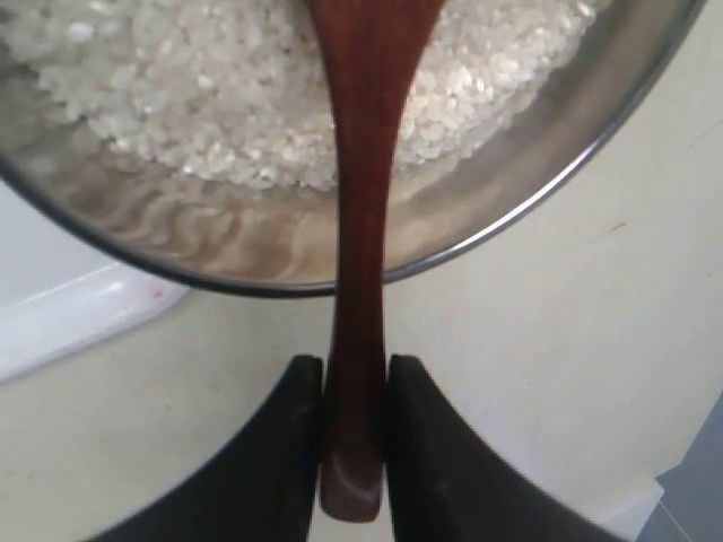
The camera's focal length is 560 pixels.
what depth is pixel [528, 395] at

Depth: 35.1 cm.

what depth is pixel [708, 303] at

Depth: 36.9 cm.

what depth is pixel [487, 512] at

Depth: 6.5 cm.

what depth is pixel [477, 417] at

Depth: 34.1 cm.

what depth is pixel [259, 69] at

Depth: 11.1 cm.

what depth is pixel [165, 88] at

Depth: 10.4 cm.

